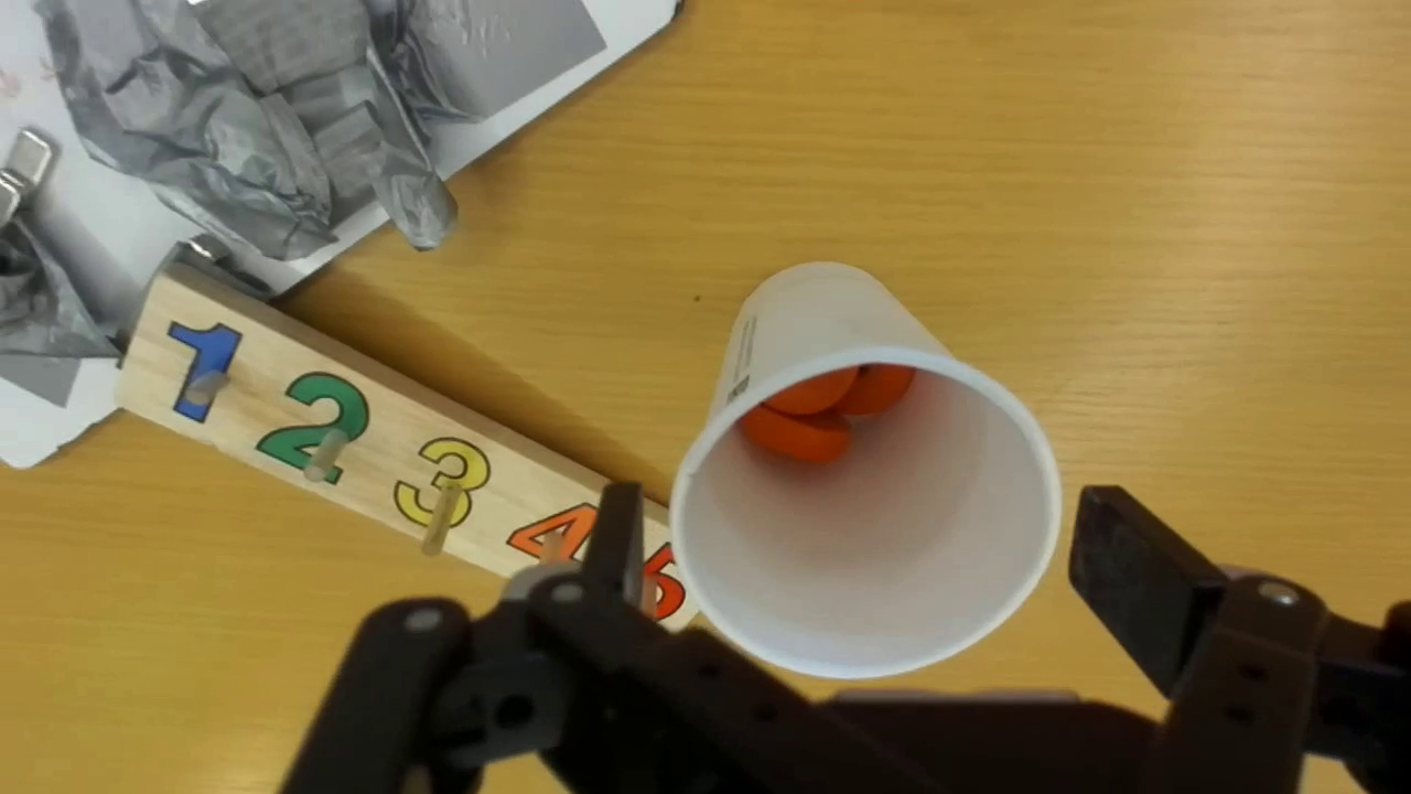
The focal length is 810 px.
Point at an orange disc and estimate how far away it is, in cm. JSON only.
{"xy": [820, 395], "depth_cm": 25.6}
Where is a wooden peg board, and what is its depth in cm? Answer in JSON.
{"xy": [305, 387], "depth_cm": 25.8}
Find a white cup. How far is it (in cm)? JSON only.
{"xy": [860, 560], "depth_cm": 22.2}
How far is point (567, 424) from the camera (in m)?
0.29
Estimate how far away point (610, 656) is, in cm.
9.7
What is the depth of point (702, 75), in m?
0.24
